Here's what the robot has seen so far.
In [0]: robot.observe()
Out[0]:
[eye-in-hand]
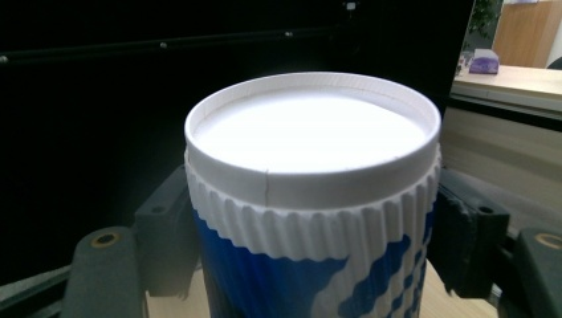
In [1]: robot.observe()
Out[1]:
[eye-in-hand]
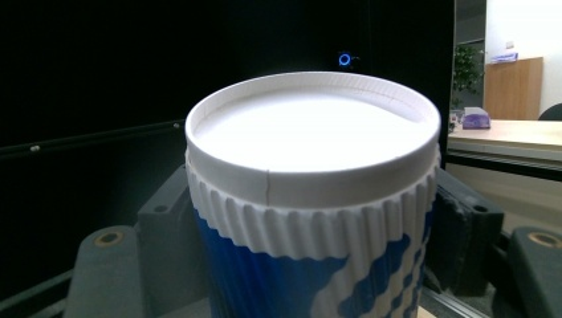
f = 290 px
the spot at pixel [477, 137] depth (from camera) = 1.51 meters
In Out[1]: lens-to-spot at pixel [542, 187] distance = 1.28 meters
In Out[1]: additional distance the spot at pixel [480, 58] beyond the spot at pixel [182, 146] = 2.70 meters
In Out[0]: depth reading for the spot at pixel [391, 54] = 1.33 meters
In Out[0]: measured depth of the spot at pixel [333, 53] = 1.44 meters
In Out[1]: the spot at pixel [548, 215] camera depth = 1.28 meters
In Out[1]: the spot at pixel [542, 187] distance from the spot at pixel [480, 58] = 3.41 meters
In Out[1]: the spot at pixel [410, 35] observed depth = 1.25 meters
